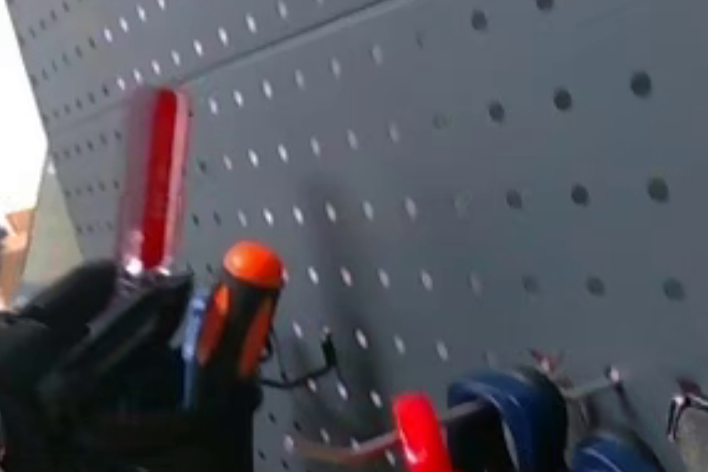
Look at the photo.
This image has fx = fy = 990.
Question: Please work out how wide the screwdriver located at [234, 331] is. Use a full sentence.
Answer: From the image, the width of the screwdriver located at [234, 331] is estimated at 0.9 inches.

Question: What's the physical length of the screwdriver located at [234, 331]? Use a full sentence.
Answer: The overall length of the screwdriver located at [234, 331] works out to 2.3 inches.

